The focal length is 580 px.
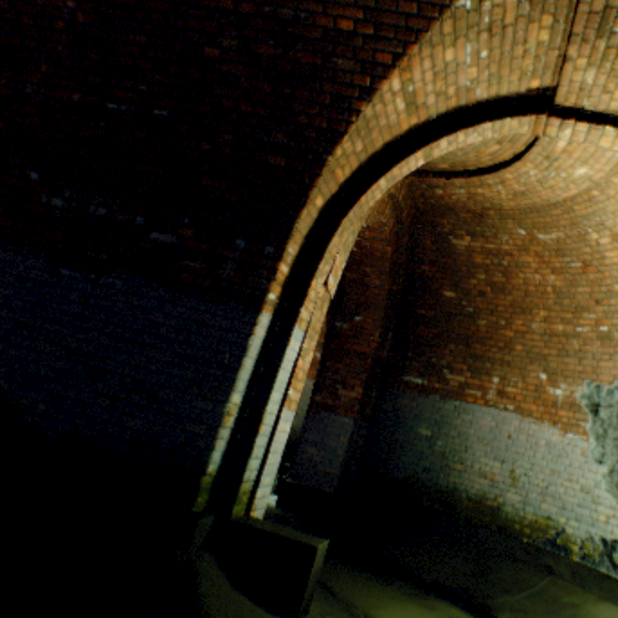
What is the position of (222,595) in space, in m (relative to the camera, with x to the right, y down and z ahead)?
(-0.54, 1.94, 4.17)

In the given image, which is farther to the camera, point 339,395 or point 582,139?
point 339,395

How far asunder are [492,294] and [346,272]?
2252 mm

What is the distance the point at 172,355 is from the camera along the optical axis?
4.91 meters

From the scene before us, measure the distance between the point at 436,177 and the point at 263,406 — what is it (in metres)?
3.77

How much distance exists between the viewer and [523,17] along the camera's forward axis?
3.94m

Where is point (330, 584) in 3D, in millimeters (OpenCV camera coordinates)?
(274, 2854, 6144)

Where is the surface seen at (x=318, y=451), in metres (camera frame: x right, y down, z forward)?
(0.20, 2.10, 8.73)

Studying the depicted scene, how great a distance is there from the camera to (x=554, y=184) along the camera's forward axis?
6.08 metres

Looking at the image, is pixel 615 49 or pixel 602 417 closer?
pixel 615 49

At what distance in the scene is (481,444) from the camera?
839 centimetres

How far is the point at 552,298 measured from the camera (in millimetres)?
7780

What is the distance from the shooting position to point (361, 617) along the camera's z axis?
196 inches

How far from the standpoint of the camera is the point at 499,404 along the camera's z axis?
8.38 metres

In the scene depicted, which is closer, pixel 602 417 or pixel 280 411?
pixel 280 411

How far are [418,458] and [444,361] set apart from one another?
1550 mm

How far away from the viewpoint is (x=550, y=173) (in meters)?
5.88

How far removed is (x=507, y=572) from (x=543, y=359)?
2904 millimetres

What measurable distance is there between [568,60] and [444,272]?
4831 mm

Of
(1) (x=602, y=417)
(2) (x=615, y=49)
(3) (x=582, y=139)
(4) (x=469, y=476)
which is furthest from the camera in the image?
(4) (x=469, y=476)

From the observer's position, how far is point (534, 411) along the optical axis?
26.2 feet

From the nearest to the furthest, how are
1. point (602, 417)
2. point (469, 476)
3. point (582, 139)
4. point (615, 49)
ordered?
point (615, 49) < point (582, 139) < point (602, 417) < point (469, 476)

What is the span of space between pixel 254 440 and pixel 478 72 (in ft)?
11.5
